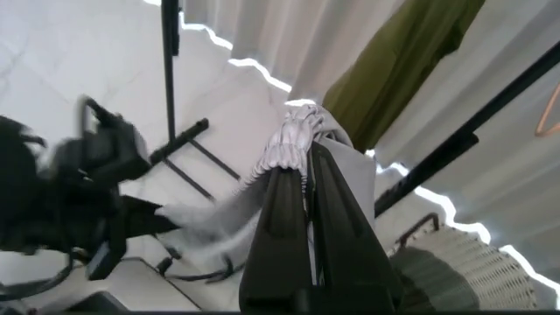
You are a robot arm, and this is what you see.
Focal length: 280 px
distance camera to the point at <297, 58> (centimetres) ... 139.4
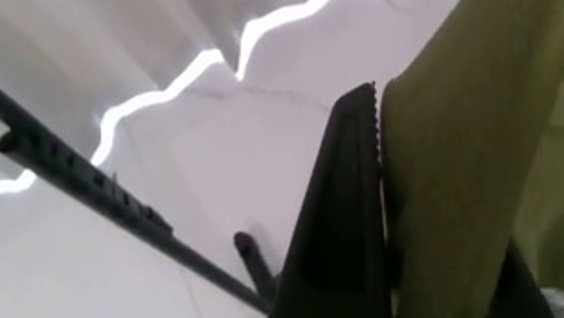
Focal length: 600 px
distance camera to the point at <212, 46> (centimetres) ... 142.8
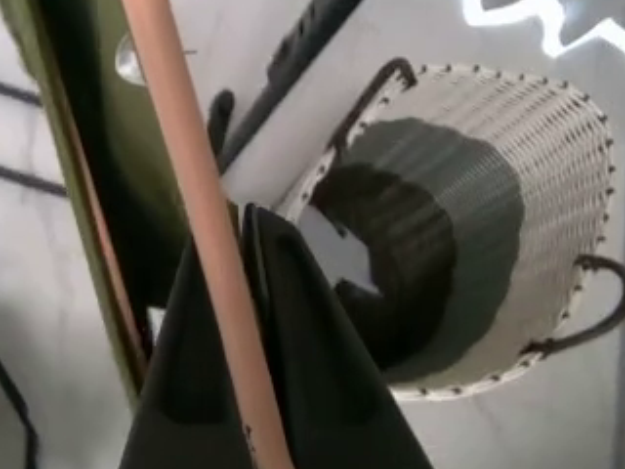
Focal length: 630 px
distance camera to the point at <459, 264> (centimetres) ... 107.3
